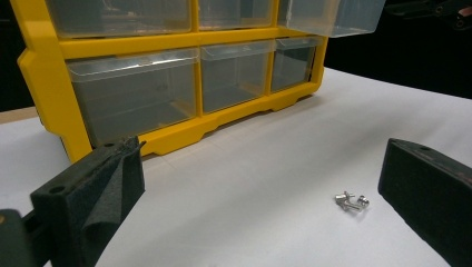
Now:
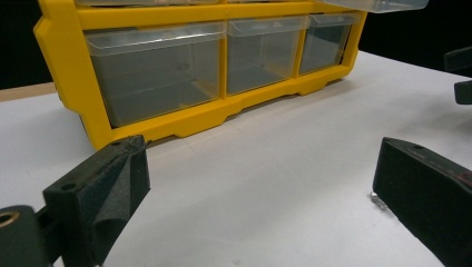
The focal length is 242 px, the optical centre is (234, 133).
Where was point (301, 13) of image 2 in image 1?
[268, 38]
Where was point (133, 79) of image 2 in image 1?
[112, 102]
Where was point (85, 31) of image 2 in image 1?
[66, 60]
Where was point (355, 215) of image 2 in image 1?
[322, 217]
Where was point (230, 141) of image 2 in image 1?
[208, 157]
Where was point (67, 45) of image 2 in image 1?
[50, 73]
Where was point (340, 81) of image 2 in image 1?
[310, 97]
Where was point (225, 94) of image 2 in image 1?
[201, 112]
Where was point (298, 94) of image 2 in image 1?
[271, 110]
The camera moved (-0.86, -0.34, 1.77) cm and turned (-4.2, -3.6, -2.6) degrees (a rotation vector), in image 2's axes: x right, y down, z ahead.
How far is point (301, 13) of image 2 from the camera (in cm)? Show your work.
Match in image 1: (268, 38)
Lens distortion: small
Corrected for the turn = (268, 38) rotated by (4.2, 3.6, 2.6) degrees = (290, 18)
Shift in x = 290 - 301 = -11 px
Pixels from centre = 290 - 234 = 56 px
Depth = (focal length × move right - pixels from centre × move ahead) / shift = (242 × (-0.86) - 56 × 1.77) / (-11) = (-208.12 - 99.12) / (-11) = -307.24 / (-11) = 27.9 cm
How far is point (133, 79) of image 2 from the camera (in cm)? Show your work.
Match in image 1: (112, 102)
Lens distortion: small
Corrected for the turn = (112, 102) rotated by (4.2, 3.6, 2.6) degrees = (131, 80)
Shift in x = 131 - 133 = -2 px, too small to triangulate
Depth by eye ≈ 19.9 cm
